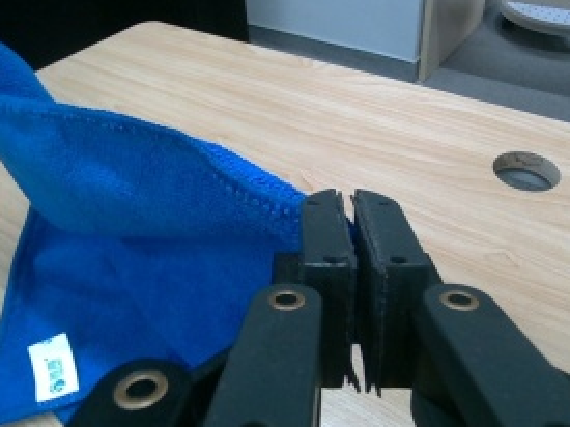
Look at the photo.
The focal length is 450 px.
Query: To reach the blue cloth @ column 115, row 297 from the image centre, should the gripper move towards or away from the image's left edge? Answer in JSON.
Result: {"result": "towards"}
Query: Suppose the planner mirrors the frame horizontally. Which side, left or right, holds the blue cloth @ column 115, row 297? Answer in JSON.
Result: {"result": "right"}
